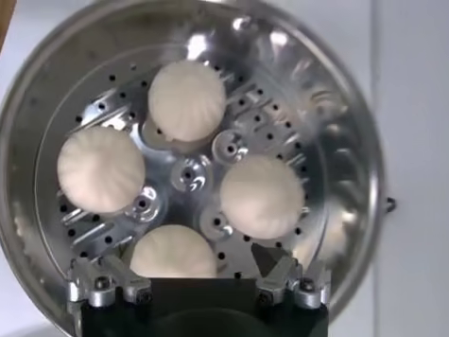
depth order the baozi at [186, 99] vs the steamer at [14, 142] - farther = the baozi
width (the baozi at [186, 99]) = 7 centimetres
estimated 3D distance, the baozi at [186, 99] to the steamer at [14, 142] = 15 centimetres
